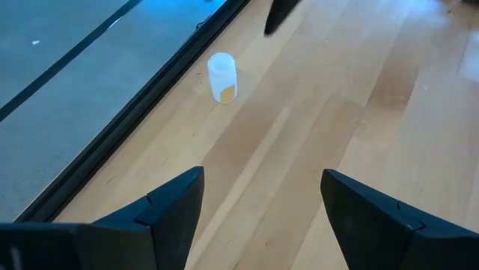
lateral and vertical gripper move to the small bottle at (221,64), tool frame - Left 1.3 in; up 1.5 in.
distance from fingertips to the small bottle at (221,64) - 7.8 in.
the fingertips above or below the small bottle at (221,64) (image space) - Below.
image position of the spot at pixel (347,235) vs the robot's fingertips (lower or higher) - Lower.
